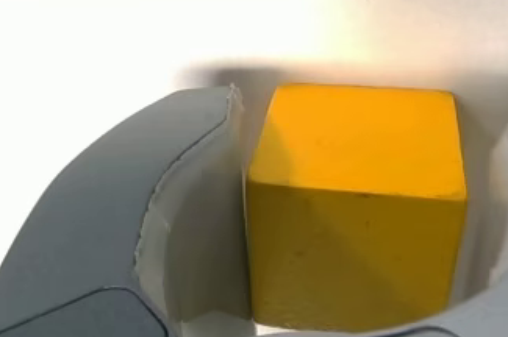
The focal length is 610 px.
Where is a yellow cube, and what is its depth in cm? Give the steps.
Location: (360, 202)
Endpoints: (246, 203), (465, 214)
Apparent size = √((465 - 246)² + (214 - 203)²) = 219 px
True size ≈ 3.9 cm
Depth = focal length × true size / apparent size = 610 × 3.9 / 219 = 10.9 cm
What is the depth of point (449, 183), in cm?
10.9
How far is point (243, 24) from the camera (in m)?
0.140
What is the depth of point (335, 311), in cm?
12.3
